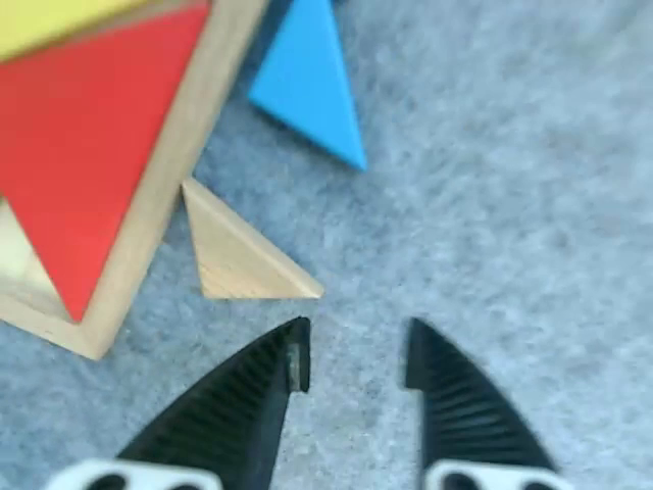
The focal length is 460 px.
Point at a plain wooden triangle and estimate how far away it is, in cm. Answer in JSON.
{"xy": [240, 256], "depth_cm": 12.7}
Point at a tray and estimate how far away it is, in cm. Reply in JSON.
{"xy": [179, 153], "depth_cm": 11.6}
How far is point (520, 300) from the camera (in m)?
0.141
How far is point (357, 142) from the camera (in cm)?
11.4
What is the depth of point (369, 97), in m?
0.118
